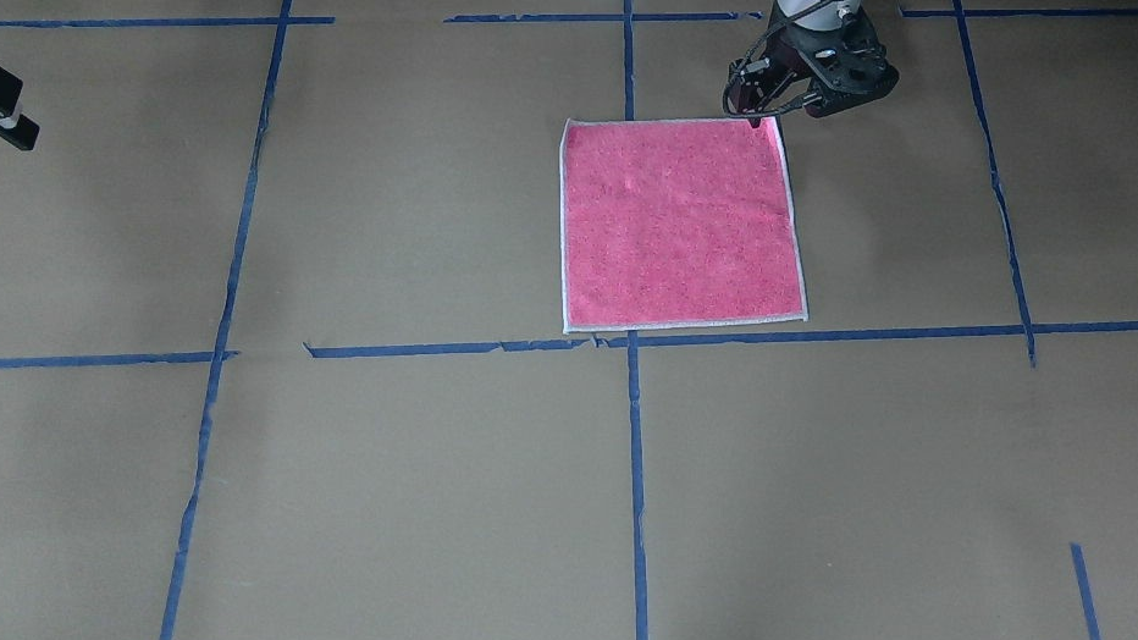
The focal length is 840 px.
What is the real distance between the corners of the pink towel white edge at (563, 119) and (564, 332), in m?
0.242
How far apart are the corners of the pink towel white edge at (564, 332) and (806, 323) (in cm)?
24.2
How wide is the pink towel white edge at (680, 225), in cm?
24.9
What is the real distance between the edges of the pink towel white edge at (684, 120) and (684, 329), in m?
0.238
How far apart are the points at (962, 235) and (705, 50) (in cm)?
35.7
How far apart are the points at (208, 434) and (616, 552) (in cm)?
39.4
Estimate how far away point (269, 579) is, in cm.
73.3
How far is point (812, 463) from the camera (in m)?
0.789
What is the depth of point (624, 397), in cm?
81.3
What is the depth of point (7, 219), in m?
0.856
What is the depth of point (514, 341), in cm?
83.2
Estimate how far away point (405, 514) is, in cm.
76.0
